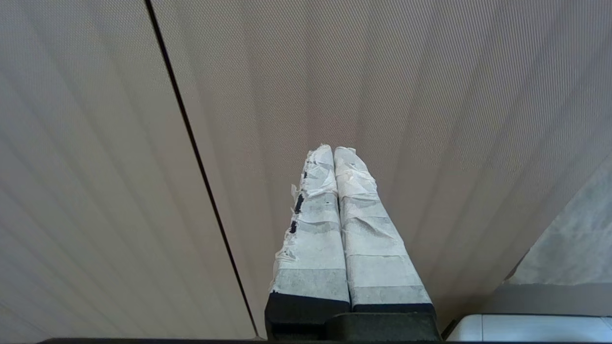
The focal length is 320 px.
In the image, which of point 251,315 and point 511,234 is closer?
point 511,234

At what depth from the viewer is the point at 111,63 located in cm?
25.1

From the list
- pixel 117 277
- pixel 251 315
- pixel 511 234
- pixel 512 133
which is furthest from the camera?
pixel 251 315

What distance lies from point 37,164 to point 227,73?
9.05 inches

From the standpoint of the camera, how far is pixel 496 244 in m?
0.415

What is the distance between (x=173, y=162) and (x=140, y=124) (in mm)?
48

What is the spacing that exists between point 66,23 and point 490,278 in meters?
0.584

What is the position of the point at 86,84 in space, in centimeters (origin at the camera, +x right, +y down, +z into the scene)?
(-18.2, -7.3, 26.3)

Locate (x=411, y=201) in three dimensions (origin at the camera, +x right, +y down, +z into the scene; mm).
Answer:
(120, 34, 358)

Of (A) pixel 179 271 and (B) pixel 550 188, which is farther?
(A) pixel 179 271

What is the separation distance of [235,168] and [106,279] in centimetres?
31.6

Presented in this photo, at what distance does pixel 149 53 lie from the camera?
0.808 feet

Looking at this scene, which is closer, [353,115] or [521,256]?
[353,115]

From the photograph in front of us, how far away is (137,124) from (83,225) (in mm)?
188

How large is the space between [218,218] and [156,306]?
10.46 inches

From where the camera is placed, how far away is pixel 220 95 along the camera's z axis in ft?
0.883

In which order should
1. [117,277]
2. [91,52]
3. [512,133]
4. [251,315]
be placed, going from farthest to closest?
[251,315] > [117,277] > [512,133] > [91,52]

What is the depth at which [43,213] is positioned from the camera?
36.9cm

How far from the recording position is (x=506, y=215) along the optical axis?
1.232 ft

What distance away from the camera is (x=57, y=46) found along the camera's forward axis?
0.796ft

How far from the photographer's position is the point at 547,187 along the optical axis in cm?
34.5

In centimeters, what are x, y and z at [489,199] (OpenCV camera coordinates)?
(20.8, 3.1, 35.7)

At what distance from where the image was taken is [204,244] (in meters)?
0.410
